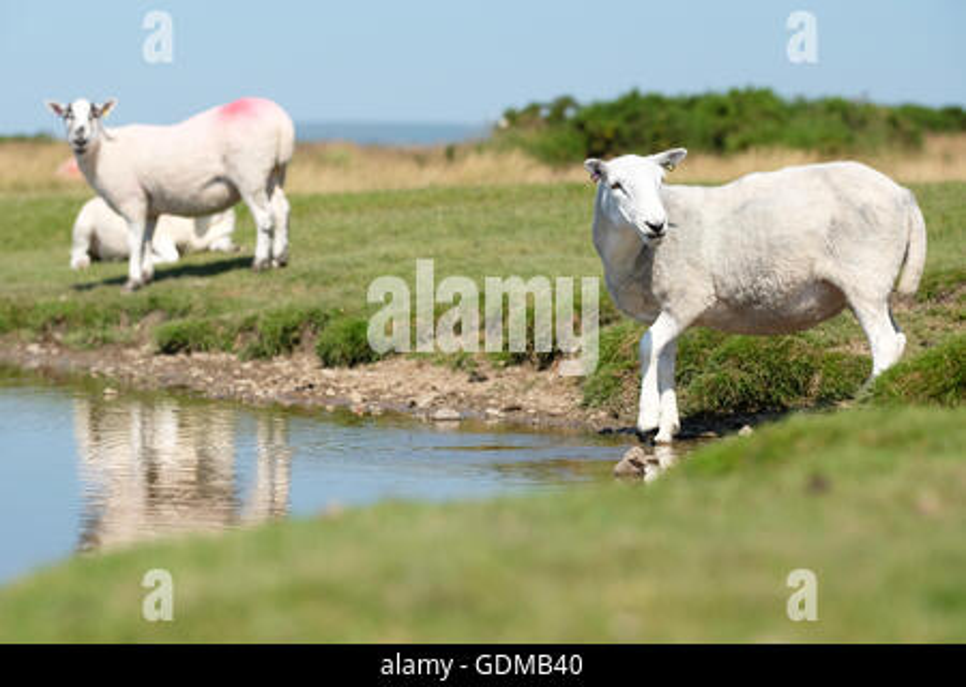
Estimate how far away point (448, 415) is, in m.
13.062
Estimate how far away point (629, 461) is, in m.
10.297
